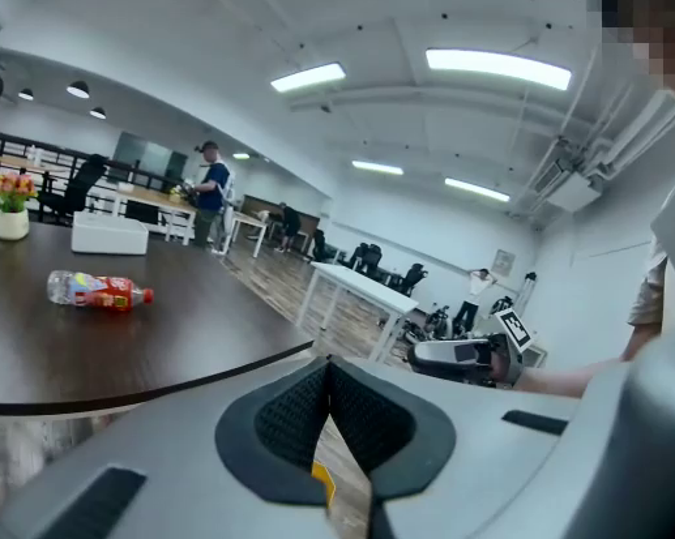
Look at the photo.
Is the point at (465, 238) out past 11 metres from the camera? (Y/N)
N
depth from camera for the point at (316, 180)
Reply in plain English.
From the look of it, the point at (316, 180) is 5.43 metres from the camera.
At what distance from the camera does the point at (321, 307) appear? Reply in plain English.
Looking through the camera, the point at (321, 307) is about 2.99 metres away.
